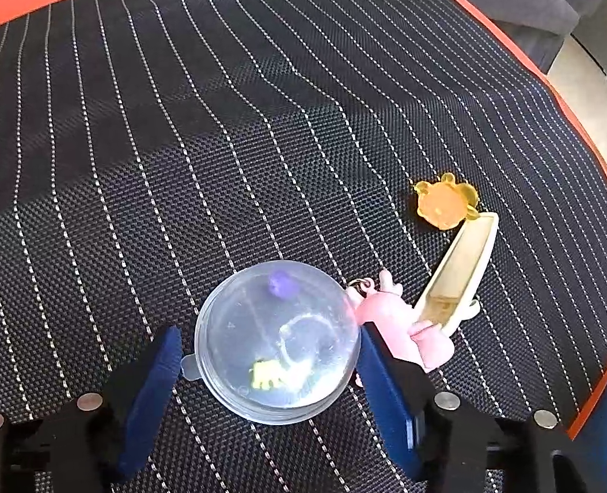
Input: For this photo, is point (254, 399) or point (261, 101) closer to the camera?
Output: point (254, 399)
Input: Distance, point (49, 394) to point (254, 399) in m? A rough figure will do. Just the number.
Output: 0.08
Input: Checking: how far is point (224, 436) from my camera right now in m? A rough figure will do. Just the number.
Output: 0.11
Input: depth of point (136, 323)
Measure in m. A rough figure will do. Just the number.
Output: 0.12
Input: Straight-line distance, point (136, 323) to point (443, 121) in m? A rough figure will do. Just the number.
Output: 0.20
